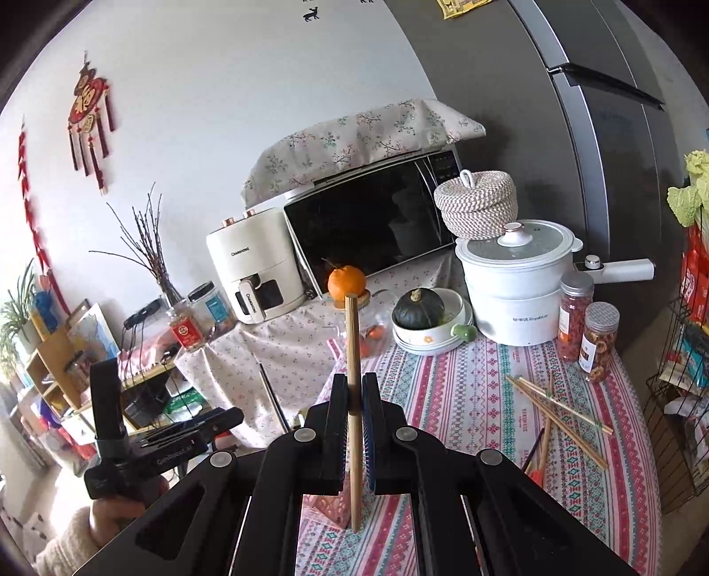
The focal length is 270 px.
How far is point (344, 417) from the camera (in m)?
0.092
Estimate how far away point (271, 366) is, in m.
0.787
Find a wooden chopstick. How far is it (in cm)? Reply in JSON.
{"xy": [520, 387], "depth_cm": 36.5}
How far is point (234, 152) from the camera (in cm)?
76.4
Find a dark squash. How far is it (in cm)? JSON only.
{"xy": [419, 309], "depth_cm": 51.0}
